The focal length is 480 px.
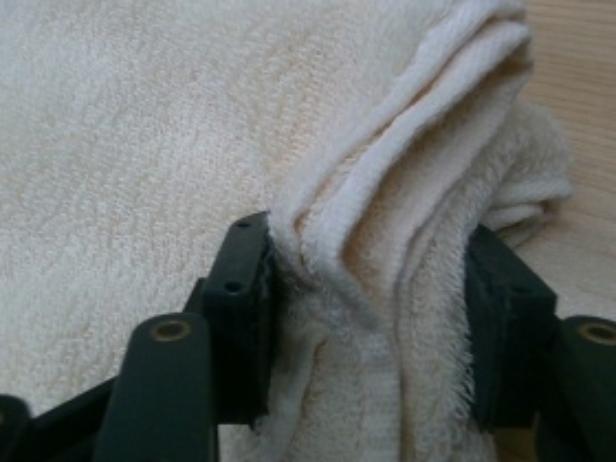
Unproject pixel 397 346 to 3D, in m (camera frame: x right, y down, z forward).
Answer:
(0.014, 0.018, 0.075)

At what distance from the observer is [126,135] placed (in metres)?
0.09

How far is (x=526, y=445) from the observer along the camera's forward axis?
3.36 inches

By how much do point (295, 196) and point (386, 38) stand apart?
30mm

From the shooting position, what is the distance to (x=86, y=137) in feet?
0.30

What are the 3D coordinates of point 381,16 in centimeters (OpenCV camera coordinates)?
(1.2, -3.5, 7.7)

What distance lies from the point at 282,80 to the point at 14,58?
6.1 cm

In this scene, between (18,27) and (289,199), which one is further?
(18,27)

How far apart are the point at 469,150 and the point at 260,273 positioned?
0.04m

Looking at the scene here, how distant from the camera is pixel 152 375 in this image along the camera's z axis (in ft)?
0.19

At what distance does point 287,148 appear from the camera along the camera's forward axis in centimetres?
8.1

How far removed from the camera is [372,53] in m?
0.08

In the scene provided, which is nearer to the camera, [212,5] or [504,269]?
[504,269]

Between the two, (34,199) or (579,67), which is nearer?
(34,199)

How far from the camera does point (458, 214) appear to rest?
0.08 m

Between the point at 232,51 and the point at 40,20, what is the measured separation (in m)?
0.04

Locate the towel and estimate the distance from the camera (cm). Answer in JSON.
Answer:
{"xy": [124, 124], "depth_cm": 9.1}

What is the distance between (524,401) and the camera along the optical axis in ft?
0.23
